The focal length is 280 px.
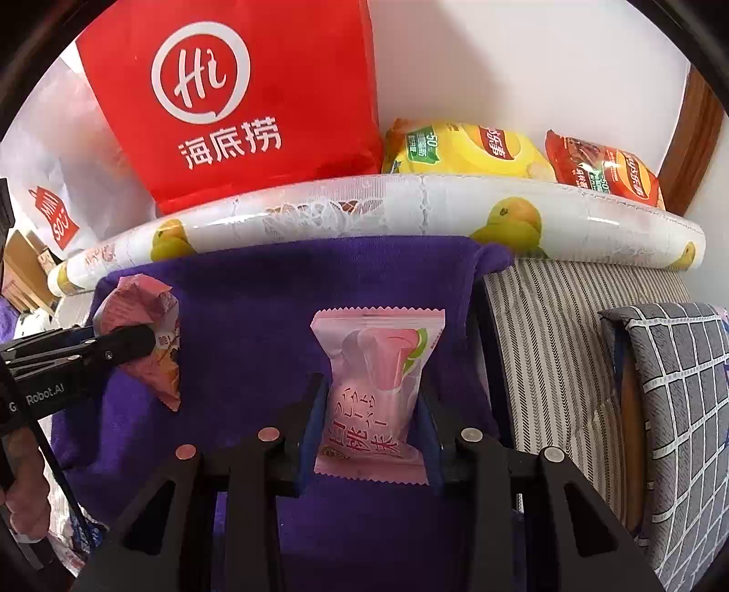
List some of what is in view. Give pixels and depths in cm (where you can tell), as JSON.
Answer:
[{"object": "grey checked cushion", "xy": [679, 410]}, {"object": "yellow chip bag", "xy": [465, 148], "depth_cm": 19.9}, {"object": "flat peach candy packet", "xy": [376, 396], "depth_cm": 9.7}, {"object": "red chip bag", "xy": [606, 171]}, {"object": "stiff red paper bag", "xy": [255, 100], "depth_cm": 13.6}]

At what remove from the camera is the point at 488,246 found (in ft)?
0.504

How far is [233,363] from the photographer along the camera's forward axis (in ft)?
0.547

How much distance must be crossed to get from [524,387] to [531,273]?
9.4cm

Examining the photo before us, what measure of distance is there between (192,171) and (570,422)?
0.340 m

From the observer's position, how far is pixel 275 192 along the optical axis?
0.542 ft

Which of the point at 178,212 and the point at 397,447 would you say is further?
the point at 178,212

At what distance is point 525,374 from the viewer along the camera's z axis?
156 mm

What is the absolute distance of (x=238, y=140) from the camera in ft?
0.530

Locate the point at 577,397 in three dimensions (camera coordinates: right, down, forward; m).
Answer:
(0.137, 0.058, 0.141)

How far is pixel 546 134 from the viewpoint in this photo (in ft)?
0.793

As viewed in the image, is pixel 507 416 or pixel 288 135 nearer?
pixel 507 416

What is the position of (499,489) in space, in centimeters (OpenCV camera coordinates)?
(3.0, 4.3, 5.1)

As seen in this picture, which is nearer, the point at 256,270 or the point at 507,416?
the point at 507,416

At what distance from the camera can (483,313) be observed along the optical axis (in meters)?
0.142

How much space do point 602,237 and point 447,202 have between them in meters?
0.132

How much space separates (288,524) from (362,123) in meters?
0.249

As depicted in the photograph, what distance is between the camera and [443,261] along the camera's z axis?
0.521 feet
